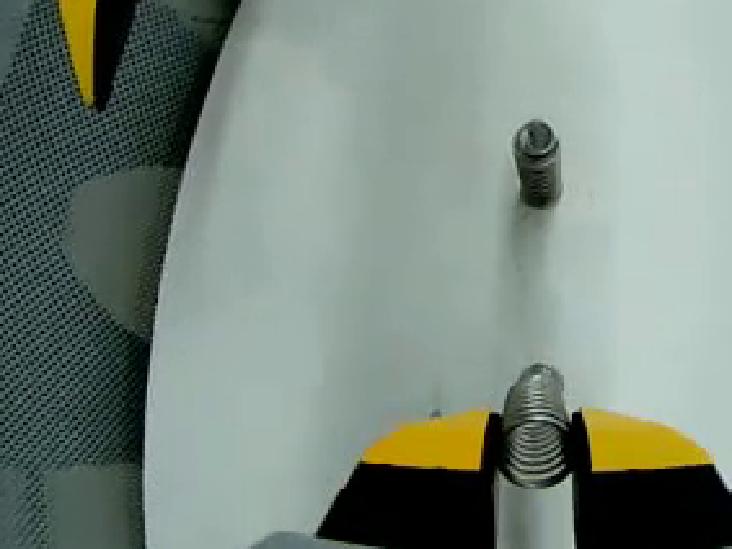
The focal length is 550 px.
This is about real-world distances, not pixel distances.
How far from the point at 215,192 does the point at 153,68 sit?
0.291 feet

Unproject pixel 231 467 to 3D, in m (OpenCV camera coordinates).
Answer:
(-0.068, 0.092, 0.245)

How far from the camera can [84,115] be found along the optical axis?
0.862ft

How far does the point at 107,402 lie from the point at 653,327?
0.280 metres

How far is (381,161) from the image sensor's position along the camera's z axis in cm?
24.0

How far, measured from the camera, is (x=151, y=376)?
267mm

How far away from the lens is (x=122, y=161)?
283 millimetres

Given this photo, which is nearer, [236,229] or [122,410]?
[236,229]

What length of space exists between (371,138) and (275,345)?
0.338 feet

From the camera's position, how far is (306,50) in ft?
0.867

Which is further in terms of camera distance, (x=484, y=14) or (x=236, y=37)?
(x=236, y=37)

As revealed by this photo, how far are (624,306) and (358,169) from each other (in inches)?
5.08

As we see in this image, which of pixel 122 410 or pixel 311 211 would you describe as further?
pixel 122 410

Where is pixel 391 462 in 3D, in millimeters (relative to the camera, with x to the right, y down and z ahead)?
(3, 32, 91)

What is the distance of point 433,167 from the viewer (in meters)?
0.232

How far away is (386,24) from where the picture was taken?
9.90 inches

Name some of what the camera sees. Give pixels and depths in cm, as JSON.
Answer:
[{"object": "spring", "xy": [531, 423], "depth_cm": 11.1}]

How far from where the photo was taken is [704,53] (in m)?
0.196
